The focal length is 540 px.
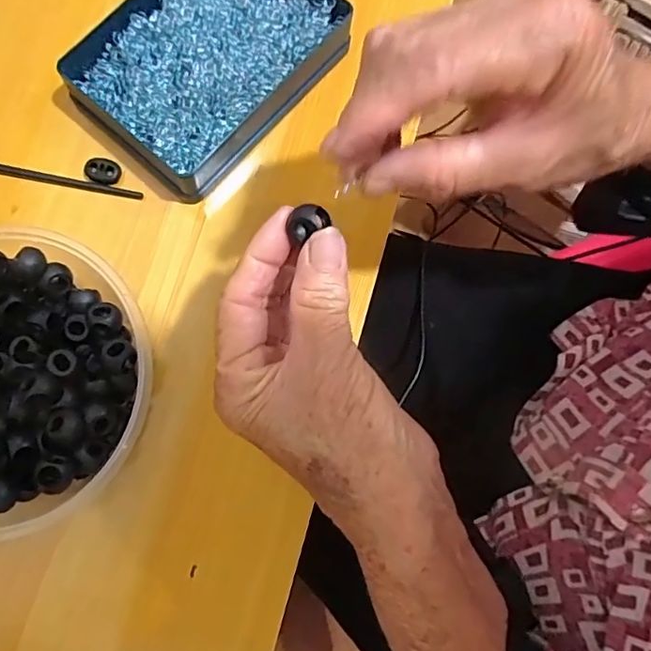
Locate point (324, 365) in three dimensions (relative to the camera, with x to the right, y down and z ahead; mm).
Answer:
(-2, 15, 200)

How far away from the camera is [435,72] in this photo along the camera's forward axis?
176mm

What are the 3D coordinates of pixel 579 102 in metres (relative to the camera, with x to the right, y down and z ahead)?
(0.085, -0.076, 0.194)

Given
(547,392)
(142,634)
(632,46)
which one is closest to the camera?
(142,634)

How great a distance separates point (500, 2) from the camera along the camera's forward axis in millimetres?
185

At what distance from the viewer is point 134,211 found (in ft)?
1.03

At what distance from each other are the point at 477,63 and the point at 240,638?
28.1 cm

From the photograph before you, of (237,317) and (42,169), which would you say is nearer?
(237,317)

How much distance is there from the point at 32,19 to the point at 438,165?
31.0cm

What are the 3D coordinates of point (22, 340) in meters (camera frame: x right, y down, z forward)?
(-0.158, 0.008, 0.260)

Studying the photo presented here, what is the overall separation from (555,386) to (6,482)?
33.2 centimetres

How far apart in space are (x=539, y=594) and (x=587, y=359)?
5.85 inches

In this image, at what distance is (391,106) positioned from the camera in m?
0.18

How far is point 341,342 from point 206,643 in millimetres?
184

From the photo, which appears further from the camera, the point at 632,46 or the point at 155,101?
the point at 632,46

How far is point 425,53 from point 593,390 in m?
0.26

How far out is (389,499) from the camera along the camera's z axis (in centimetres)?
19.7

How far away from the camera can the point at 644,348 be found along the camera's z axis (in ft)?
1.18

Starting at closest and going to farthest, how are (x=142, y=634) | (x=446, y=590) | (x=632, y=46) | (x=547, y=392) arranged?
(x=446, y=590)
(x=142, y=634)
(x=547, y=392)
(x=632, y=46)

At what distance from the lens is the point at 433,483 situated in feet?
0.72

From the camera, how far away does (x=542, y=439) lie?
35.0cm

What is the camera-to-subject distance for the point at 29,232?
25.0cm

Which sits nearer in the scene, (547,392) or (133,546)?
(133,546)
